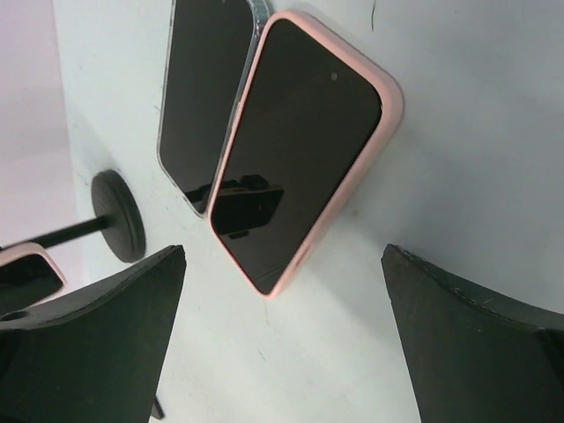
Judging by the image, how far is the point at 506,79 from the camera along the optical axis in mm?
104

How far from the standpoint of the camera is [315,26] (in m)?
0.135

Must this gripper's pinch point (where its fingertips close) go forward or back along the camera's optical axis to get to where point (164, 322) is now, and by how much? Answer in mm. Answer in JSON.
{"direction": "back", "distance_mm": 24}

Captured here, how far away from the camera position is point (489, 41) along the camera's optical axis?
104mm

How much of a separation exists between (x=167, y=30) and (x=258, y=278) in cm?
17.4

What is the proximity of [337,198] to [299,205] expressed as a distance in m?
0.025

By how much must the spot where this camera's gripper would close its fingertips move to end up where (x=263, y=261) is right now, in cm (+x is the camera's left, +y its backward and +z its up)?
(1.2, -5.7, -1.1)

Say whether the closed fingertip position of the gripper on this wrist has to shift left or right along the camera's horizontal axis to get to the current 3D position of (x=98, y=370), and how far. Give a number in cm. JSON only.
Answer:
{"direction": "left", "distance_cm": 4.4}

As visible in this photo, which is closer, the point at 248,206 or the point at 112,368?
the point at 112,368

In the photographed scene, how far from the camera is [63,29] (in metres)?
0.367

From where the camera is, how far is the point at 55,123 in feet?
1.487

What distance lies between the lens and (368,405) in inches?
7.63

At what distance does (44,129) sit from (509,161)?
527 mm

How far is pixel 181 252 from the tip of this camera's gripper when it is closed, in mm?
44

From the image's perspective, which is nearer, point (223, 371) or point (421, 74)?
point (421, 74)

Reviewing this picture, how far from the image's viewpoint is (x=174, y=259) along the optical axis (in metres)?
0.137

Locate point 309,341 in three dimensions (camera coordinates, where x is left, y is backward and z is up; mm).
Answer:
(-15, -215, -80)

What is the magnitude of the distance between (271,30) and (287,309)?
0.524ft

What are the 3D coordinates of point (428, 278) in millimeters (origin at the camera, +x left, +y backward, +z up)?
(-43, -105, -19)

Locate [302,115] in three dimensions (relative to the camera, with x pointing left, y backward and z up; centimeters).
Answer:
(-0.7, -15.3, 4.4)

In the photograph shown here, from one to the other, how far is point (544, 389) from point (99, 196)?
1.371 ft

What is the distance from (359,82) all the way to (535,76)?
5.5cm

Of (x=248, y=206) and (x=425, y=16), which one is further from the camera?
(x=248, y=206)

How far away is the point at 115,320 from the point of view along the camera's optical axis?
90 mm

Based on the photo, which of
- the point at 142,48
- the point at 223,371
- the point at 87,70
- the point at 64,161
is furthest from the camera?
the point at 64,161

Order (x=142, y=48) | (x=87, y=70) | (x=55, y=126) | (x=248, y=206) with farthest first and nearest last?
(x=55, y=126), (x=87, y=70), (x=142, y=48), (x=248, y=206)

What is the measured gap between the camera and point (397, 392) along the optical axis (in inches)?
6.86
